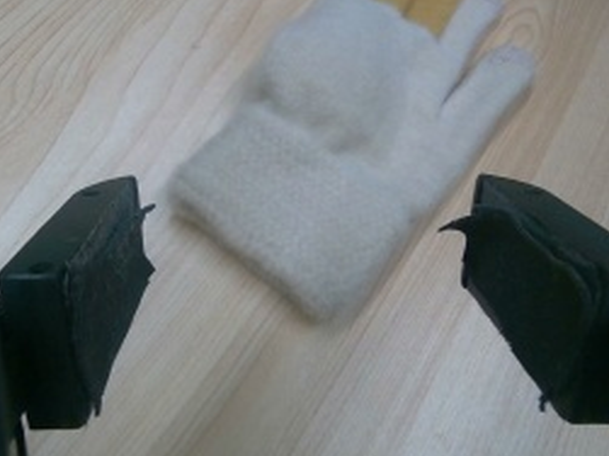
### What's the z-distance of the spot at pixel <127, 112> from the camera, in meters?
The spot at pixel <127, 112> sits about 0.207 m away.

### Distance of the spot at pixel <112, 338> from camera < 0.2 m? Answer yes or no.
yes

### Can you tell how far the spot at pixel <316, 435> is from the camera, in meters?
Its depth is about 0.166 m.

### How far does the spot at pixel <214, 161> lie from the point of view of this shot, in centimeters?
Maybe 18.5 cm.

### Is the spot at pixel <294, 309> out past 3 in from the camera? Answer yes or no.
yes

